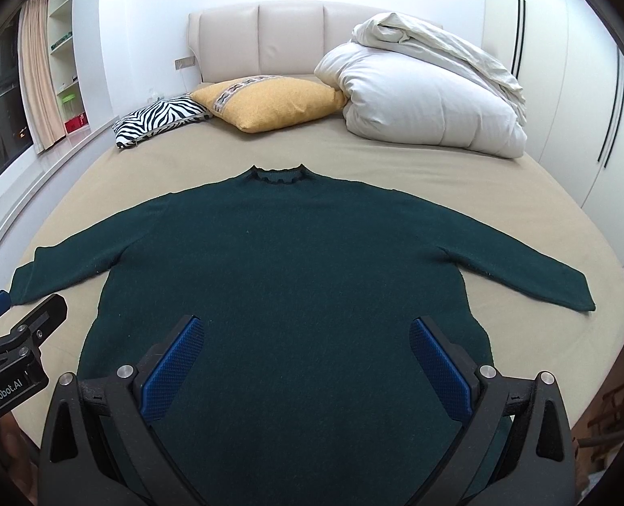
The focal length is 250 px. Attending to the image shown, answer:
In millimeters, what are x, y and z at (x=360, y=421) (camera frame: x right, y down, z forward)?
(39, 133, 160)

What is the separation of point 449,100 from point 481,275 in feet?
1.406

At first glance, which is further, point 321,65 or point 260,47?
point 260,47

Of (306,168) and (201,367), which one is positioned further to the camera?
(306,168)

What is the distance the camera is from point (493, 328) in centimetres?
24.0

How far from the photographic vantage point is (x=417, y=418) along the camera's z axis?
0.158 meters

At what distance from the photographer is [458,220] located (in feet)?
1.115

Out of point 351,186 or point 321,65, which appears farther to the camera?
point 321,65

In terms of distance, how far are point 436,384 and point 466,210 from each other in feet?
1.356

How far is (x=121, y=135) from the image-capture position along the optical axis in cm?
51.1

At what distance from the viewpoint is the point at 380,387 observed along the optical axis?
0.186 metres

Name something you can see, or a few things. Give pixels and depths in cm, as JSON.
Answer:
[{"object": "bed", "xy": [414, 166], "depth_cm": 48.1}, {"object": "bundled white duvet", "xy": [427, 98], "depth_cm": 44.4}, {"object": "headboard", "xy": [257, 37], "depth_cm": 112.0}, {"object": "dark green sweater", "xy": [281, 263], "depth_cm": 28.0}]

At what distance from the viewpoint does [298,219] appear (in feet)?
1.094

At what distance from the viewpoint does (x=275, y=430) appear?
6.00 inches

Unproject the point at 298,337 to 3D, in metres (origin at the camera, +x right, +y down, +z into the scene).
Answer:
(-0.012, 0.078, 0.218)

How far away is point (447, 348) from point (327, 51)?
1.759 metres

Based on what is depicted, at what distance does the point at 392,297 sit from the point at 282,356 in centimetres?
13.4

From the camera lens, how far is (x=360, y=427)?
15.6 cm
